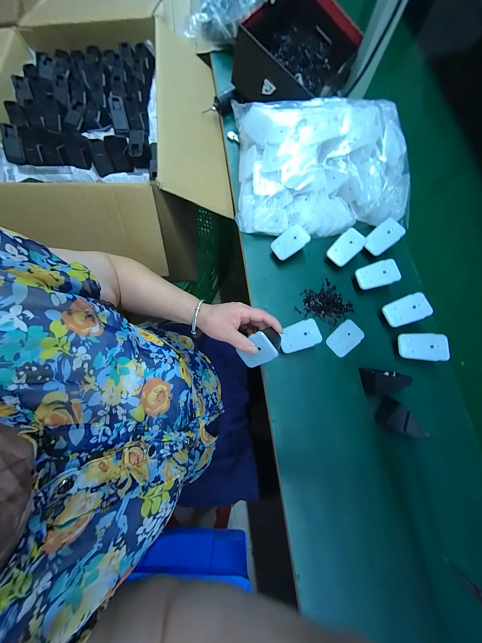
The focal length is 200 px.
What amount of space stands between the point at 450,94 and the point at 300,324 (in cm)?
105.0

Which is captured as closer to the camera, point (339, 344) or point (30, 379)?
point (30, 379)

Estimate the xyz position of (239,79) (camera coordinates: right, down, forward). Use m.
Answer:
(-0.004, -0.541, 0.456)

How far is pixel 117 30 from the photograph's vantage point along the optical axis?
51.4 cm

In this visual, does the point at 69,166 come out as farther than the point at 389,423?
Yes

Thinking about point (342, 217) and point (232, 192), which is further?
point (232, 192)

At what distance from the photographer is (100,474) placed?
17.4 cm

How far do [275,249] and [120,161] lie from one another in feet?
1.394

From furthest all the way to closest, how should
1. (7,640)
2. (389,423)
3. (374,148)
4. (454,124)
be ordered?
1. (454,124)
2. (374,148)
3. (389,423)
4. (7,640)

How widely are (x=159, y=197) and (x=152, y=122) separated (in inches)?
10.63

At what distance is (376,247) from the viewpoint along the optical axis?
40.5 centimetres

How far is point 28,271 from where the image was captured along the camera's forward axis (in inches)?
6.54

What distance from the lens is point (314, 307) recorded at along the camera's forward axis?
1.304 ft

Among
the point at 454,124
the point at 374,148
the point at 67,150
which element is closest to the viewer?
the point at 374,148

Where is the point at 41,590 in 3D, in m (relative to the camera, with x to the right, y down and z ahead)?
(-0.138, 0.186, 0.141)

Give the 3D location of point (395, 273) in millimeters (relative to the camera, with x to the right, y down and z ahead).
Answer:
(284, -88, 376)

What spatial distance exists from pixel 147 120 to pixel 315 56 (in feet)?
1.381

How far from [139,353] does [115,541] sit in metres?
0.172

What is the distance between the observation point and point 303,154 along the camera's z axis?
38.0cm

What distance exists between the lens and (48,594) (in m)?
0.145

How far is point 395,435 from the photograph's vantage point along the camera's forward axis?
33.4 centimetres

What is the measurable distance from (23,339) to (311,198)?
485mm

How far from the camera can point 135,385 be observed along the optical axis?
8.78 inches
